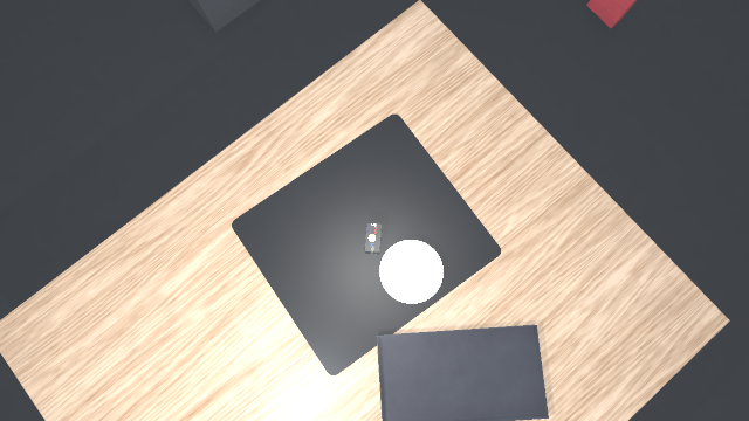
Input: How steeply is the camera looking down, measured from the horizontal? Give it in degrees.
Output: 79
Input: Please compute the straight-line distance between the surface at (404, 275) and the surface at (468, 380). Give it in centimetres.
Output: 26.4
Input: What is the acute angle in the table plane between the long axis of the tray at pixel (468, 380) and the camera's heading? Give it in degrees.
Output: 86
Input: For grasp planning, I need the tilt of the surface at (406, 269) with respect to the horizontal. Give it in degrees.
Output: 0
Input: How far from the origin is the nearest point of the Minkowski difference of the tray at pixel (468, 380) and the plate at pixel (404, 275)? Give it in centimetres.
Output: 6.3
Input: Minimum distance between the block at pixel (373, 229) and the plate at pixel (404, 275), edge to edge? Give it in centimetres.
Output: 1.0
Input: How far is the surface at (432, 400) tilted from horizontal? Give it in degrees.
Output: 0
